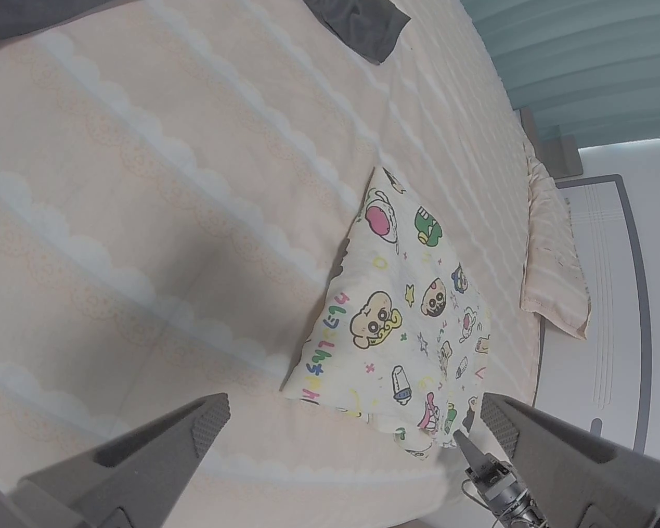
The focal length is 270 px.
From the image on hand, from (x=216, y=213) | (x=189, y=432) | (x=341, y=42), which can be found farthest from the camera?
(x=341, y=42)

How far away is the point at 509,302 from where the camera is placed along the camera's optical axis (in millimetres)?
584

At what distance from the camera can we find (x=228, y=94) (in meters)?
0.171

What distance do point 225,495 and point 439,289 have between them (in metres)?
0.276

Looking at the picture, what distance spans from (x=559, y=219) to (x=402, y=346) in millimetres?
1123

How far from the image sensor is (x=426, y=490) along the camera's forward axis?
1.016 feet

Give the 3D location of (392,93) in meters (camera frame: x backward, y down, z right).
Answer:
(-0.298, -0.213, 0.074)

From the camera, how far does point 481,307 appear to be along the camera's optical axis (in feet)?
1.242

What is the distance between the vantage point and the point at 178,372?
0.466 feet

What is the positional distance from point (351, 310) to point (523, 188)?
3.126 feet

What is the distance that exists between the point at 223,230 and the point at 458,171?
39.7 centimetres

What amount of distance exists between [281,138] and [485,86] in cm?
80.1

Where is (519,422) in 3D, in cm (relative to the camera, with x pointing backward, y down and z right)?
(-6.3, 4.8, 5.7)

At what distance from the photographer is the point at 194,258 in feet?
0.508

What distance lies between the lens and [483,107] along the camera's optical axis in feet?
1.900

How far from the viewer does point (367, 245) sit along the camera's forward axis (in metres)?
0.212

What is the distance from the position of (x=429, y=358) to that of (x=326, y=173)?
0.672 ft

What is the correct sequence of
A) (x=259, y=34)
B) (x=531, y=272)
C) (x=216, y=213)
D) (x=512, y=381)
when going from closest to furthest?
(x=216, y=213), (x=259, y=34), (x=512, y=381), (x=531, y=272)

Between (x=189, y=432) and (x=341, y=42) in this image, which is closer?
(x=189, y=432)

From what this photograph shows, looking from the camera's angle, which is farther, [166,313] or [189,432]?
[166,313]

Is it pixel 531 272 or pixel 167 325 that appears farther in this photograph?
pixel 531 272

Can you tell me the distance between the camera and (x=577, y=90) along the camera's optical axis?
36.59 inches

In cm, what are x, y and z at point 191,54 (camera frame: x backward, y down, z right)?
(-15.2, -14.7, -10.1)
